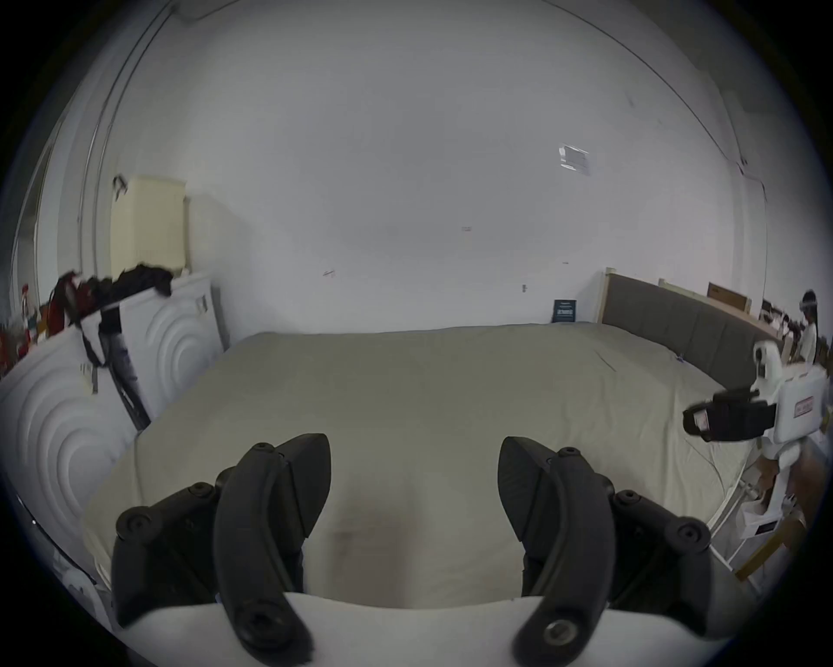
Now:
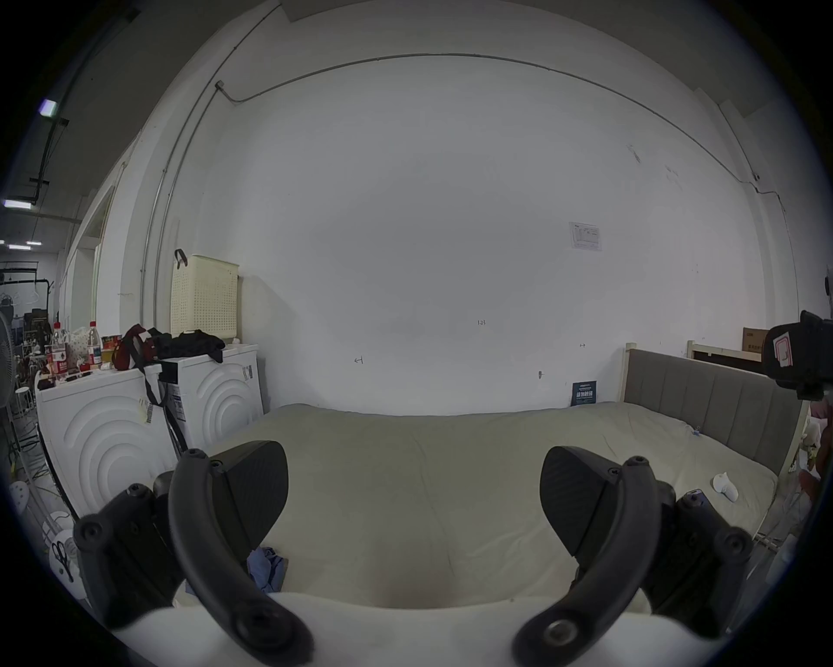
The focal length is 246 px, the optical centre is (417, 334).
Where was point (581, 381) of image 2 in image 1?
[562, 299]
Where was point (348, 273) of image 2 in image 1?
[315, 175]
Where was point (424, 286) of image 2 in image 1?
[403, 188]
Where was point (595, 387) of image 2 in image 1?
[575, 306]
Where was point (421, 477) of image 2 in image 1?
[427, 395]
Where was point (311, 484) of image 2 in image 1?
[299, 422]
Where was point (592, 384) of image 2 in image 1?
[572, 303]
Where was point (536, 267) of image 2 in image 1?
[524, 179]
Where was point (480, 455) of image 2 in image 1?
[482, 367]
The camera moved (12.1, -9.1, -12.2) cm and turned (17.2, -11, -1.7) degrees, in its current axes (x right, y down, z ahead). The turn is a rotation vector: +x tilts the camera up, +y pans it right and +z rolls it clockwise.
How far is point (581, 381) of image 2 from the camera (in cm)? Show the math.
Match in image 1: (562, 299)
Lens distortion: too large to triangulate
Estimated depth ≈ 120.2 cm
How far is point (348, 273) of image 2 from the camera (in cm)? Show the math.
Match in image 1: (315, 175)
Lens distortion: too large to triangulate
Estimated depth ≈ 125.8 cm
